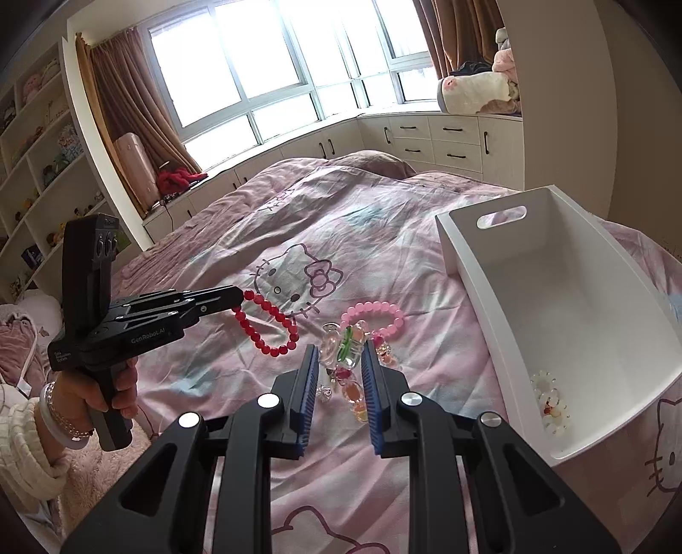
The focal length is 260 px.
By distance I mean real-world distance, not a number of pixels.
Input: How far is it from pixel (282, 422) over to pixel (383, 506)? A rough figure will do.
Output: approximately 18 cm
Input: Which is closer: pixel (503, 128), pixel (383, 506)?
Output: pixel (383, 506)
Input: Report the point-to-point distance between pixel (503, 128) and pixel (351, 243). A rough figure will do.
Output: approximately 117 cm
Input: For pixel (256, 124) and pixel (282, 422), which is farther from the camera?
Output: pixel (256, 124)
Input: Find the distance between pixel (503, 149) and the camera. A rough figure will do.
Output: approximately 103 cm
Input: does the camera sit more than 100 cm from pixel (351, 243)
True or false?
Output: false
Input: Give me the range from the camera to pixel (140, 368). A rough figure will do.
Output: approximately 36 cm
